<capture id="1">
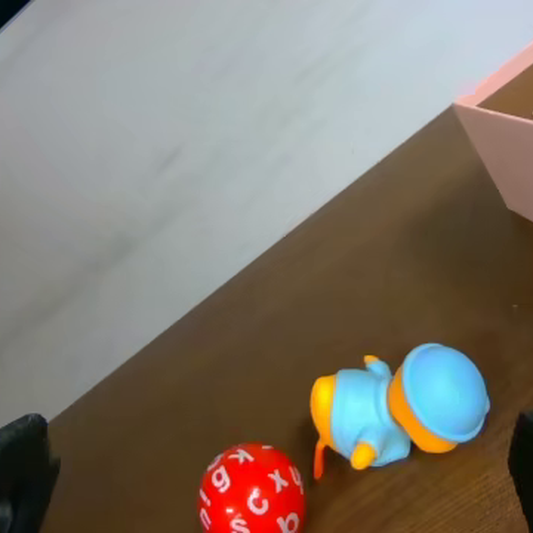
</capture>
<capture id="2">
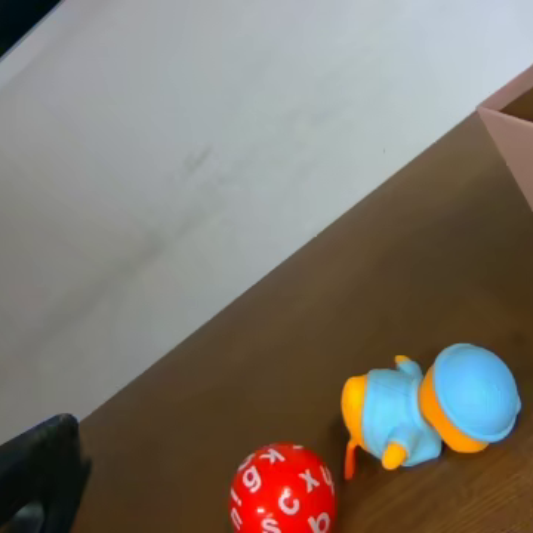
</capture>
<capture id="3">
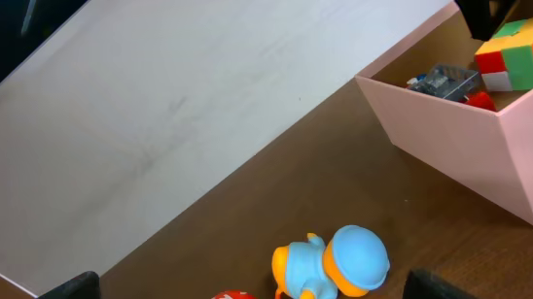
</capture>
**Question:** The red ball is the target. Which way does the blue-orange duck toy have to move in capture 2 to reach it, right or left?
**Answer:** left

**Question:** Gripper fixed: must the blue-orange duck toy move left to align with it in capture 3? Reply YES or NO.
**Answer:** YES

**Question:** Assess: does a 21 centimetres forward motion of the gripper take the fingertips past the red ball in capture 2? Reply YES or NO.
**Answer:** YES

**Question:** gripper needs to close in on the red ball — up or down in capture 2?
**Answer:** down

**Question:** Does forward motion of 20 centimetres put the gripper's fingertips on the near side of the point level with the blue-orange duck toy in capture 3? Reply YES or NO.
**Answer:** NO

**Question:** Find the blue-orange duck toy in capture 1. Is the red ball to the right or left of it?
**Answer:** left

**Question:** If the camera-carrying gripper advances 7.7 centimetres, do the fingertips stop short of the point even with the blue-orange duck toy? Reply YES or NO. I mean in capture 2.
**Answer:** YES

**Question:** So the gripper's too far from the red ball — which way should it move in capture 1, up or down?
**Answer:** down

